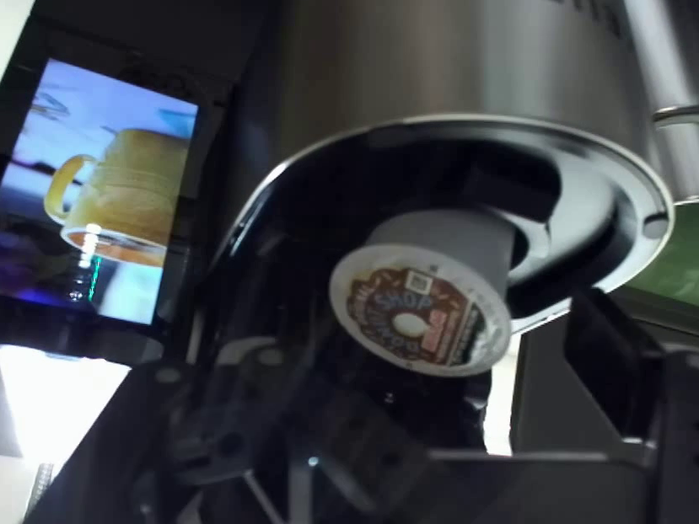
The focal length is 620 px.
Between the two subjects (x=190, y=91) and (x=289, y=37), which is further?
(x=190, y=91)

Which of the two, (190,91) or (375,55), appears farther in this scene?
(190,91)

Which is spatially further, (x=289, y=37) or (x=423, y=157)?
(x=289, y=37)

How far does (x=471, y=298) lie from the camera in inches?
6.13

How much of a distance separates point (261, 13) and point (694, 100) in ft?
0.703

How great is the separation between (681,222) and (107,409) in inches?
15.79

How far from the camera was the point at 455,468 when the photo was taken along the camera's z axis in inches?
3.45

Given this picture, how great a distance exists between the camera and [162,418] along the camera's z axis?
100mm

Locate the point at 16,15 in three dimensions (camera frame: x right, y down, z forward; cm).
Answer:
(-26.2, -19.4, 47.4)

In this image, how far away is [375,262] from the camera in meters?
0.157

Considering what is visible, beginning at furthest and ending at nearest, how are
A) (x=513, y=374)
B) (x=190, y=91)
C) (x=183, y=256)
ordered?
(x=513, y=374) → (x=190, y=91) → (x=183, y=256)

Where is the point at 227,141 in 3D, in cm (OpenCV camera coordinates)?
(-4.7, -4.6, 23.3)

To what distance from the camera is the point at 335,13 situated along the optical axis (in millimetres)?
164

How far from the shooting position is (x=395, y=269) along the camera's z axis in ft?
0.514

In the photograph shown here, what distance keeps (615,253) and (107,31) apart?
20.0 centimetres

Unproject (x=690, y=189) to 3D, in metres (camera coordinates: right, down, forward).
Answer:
(0.157, -0.034, 0.291)

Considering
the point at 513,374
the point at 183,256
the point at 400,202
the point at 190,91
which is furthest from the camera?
the point at 513,374

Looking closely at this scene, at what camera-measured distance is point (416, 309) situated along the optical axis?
0.534 feet

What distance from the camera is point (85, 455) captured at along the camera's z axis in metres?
0.091

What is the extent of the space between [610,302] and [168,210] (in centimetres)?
14.7

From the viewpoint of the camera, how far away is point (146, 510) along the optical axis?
0.085 metres

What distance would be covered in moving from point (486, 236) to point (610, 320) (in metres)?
0.036

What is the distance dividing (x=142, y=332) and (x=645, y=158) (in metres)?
0.154
